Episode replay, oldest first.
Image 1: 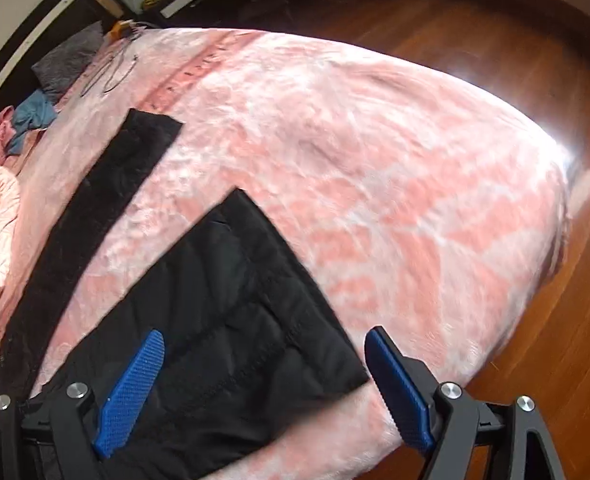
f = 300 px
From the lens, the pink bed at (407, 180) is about 22.4 cm away.
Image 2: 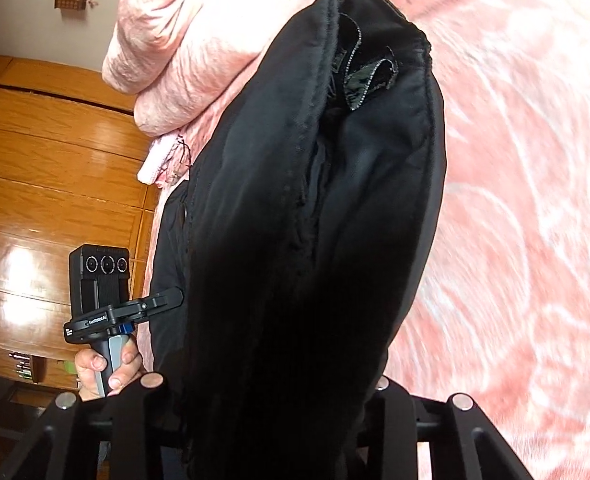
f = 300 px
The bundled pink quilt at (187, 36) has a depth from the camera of 52.1 cm.
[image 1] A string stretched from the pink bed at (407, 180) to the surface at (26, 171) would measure 139.4 cm.
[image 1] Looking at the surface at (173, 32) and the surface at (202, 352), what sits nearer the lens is the surface at (202, 352).
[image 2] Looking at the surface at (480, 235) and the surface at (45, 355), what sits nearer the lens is the surface at (480, 235).
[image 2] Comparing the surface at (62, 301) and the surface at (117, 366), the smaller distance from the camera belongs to the surface at (117, 366).
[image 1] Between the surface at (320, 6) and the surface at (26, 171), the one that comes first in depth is the surface at (26, 171).
